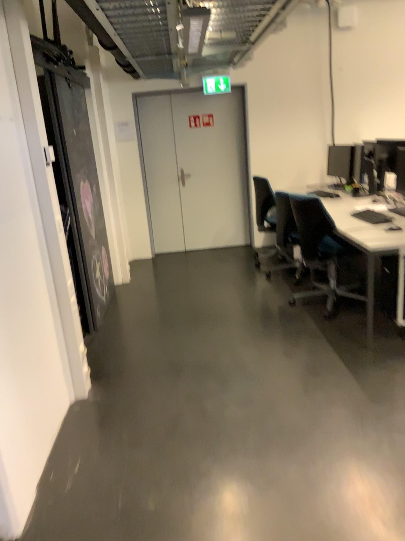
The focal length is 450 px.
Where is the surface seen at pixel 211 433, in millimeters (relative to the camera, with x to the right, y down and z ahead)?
(49, 880, 2363)

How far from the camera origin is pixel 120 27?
116 inches

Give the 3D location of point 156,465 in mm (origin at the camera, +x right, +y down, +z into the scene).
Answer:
(-218, 959, 2168)

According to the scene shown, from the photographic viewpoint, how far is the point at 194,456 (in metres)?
2.20

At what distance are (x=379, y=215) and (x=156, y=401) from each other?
227 centimetres

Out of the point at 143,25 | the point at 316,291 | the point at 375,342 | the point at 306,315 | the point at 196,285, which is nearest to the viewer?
the point at 143,25

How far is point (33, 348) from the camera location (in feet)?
7.36

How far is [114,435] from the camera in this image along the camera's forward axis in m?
2.41

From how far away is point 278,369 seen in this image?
2.90 meters

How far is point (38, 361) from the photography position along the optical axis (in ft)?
7.50

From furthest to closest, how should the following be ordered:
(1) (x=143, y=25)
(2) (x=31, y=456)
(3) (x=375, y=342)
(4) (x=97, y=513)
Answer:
(3) (x=375, y=342) > (1) (x=143, y=25) > (2) (x=31, y=456) > (4) (x=97, y=513)

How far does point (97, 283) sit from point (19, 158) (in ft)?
6.76

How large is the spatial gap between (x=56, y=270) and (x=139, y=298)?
176 centimetres

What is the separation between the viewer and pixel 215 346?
329cm

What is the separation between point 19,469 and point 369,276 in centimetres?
230

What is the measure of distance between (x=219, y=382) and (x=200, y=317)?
1.05 metres

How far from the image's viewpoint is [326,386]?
2.68 m

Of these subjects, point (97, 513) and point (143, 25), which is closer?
point (97, 513)

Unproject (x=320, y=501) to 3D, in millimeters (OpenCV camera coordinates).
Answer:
(497, 986, 1889)

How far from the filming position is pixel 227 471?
2.09 m

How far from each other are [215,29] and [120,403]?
271 cm

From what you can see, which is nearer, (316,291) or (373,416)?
(373,416)
